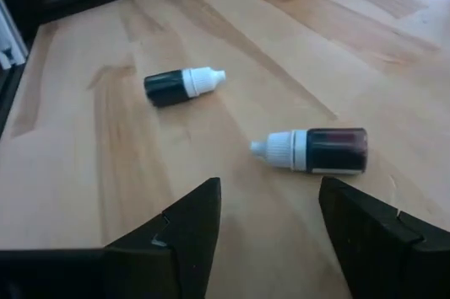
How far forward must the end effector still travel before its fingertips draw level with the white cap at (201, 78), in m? 0.058 m
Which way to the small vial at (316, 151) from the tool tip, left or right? right
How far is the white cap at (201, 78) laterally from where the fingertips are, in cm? left 3.8 cm
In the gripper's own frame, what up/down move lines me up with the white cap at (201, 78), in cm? up 3.7 cm
